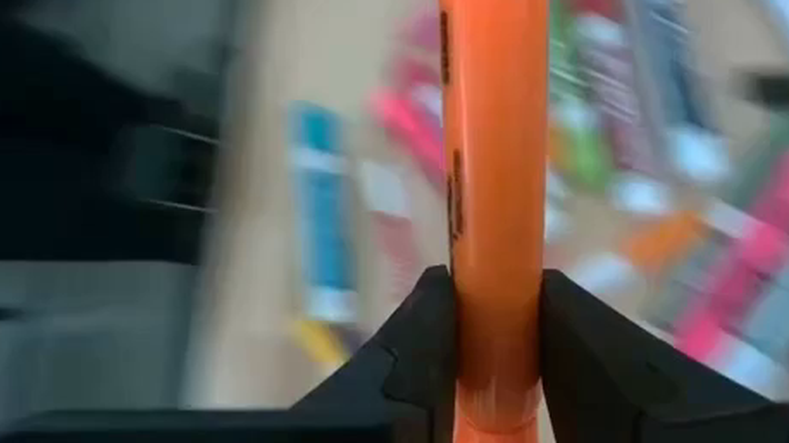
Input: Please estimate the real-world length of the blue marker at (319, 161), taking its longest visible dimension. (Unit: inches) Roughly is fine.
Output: about 5 inches
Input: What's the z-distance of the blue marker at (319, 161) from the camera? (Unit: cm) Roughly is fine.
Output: about 32 centimetres
